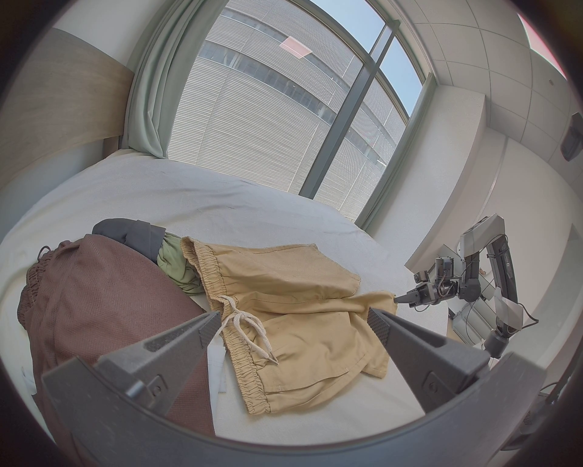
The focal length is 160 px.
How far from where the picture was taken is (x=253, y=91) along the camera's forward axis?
894mm

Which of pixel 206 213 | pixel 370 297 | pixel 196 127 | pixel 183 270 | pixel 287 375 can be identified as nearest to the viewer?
pixel 287 375

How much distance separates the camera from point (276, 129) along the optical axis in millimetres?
1152

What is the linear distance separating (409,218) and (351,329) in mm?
2040

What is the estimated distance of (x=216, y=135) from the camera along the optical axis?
0.959m

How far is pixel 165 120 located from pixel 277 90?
0.835 meters

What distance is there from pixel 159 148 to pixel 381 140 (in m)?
2.232

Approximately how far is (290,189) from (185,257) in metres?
1.439

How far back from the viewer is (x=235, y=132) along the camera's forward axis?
3.329 ft

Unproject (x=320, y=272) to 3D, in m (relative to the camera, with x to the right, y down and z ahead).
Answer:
(0.089, 0.117, 0.467)

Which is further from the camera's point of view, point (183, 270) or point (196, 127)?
point (196, 127)

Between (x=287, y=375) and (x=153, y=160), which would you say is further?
(x=153, y=160)

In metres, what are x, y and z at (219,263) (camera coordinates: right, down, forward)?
(-0.116, 0.047, 0.237)

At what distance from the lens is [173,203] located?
423 mm

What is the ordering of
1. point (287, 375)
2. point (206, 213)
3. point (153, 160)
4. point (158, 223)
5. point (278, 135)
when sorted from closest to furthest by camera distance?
point (287, 375), point (158, 223), point (206, 213), point (153, 160), point (278, 135)

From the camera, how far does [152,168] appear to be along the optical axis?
564 millimetres

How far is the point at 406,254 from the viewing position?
1.741 meters

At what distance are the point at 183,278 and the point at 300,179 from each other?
150.2 centimetres

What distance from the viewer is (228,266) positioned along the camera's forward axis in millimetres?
240

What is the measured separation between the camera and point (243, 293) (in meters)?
0.250

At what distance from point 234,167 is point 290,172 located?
54.3 cm

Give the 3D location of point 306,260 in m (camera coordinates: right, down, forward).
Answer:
(0.049, 0.085, 0.508)

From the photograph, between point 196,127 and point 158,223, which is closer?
point 158,223
